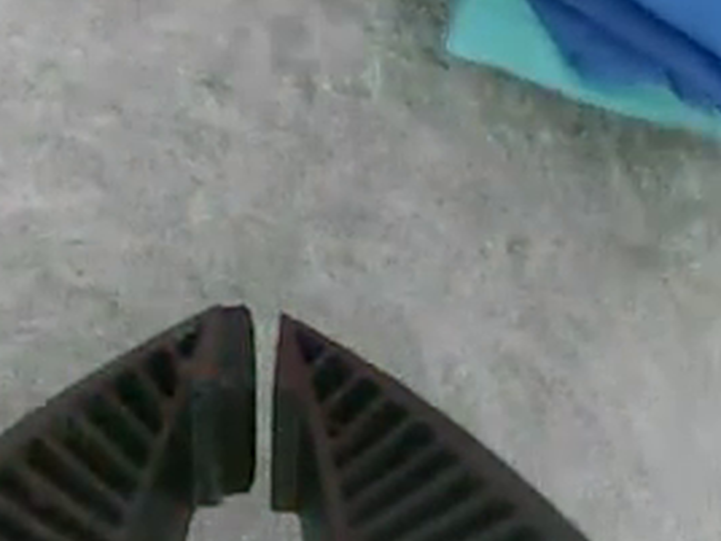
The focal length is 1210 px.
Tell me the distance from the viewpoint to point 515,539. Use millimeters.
99

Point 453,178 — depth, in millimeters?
263

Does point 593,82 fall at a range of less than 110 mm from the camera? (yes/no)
no

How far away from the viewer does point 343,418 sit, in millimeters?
120

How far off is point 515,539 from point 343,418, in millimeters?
26

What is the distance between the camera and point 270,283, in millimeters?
261

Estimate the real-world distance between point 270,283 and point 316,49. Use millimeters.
51

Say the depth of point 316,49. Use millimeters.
251

